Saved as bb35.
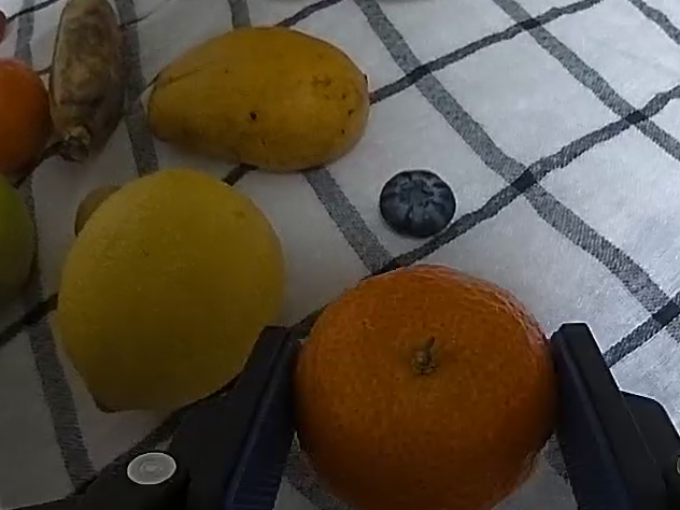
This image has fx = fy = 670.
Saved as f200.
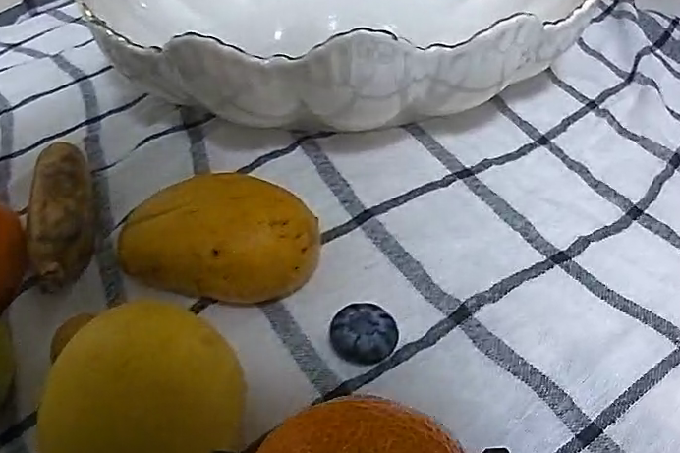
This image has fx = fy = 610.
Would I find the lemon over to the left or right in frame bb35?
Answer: left
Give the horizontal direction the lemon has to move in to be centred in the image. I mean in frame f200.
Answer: right
